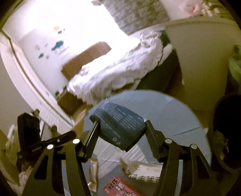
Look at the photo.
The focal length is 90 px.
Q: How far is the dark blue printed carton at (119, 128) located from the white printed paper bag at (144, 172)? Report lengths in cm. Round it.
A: 13 centimeters
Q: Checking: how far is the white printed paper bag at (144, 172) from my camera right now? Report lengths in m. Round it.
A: 0.14 meters
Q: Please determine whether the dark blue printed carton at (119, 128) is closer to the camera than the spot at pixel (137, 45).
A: yep
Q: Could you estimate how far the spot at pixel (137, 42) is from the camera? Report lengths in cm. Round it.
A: 151 centimeters
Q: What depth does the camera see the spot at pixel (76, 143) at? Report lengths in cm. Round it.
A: 7 centimeters
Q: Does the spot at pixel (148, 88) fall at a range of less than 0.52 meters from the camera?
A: nope
